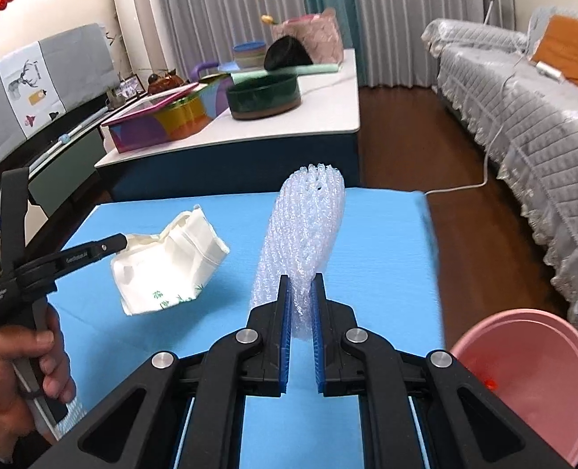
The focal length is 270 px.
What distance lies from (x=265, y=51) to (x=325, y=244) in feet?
2.90

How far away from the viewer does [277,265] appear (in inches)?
5.33

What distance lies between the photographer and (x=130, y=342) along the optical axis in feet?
0.93

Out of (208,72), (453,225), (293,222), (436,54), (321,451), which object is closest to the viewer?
(293,222)

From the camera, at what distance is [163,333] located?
286 mm

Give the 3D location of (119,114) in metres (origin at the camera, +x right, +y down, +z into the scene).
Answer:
(-0.373, -0.253, 0.470)

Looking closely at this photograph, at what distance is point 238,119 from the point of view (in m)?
0.48

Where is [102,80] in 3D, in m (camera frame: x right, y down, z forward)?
(-1.232, -0.966, 1.253)

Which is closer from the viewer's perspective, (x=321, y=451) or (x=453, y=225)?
(x=321, y=451)

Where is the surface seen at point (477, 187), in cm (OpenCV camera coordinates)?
(68.6, -16.1, 81.4)

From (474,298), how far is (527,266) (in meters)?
0.22

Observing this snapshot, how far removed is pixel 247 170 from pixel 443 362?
1.369ft

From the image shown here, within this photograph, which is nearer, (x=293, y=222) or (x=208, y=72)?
(x=293, y=222)

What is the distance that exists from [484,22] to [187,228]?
2.27m

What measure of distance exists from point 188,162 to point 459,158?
41.87 inches

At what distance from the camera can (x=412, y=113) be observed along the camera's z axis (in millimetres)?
1394

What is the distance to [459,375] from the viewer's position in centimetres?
5.5

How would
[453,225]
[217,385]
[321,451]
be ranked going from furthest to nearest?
[453,225]
[321,451]
[217,385]

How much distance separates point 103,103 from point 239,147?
1.63 metres

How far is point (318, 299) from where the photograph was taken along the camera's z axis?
0.325 ft

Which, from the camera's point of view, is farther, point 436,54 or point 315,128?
point 436,54

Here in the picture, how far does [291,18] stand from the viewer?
1.58 m

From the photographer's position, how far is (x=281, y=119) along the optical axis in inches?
16.97
